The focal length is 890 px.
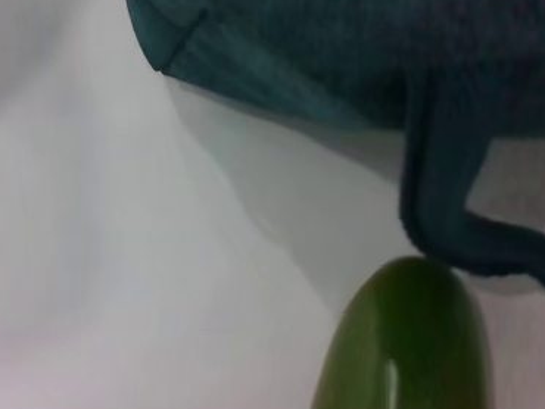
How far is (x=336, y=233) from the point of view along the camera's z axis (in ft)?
0.860

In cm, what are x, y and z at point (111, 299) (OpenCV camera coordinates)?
(-5.0, 3.0, 27.4)

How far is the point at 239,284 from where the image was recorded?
26.5cm

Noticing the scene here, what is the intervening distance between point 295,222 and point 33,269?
0.087 m

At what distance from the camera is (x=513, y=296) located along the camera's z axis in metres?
0.243

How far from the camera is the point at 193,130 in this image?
283 mm

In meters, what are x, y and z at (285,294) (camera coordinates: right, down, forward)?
(0.004, 0.026, 0.261)

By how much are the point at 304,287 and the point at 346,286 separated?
0.041ft

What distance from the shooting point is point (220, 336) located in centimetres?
26.2

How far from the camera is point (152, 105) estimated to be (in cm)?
28.9

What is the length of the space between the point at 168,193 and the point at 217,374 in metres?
0.059

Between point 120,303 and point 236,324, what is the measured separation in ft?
0.125

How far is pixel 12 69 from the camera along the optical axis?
308 millimetres

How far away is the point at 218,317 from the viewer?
10.38 inches

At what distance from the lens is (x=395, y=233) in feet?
0.845

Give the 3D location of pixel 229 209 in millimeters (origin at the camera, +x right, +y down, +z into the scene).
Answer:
(-13, 2, 272)

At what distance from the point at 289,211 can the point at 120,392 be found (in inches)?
2.92

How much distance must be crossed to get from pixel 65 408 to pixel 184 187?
0.077m
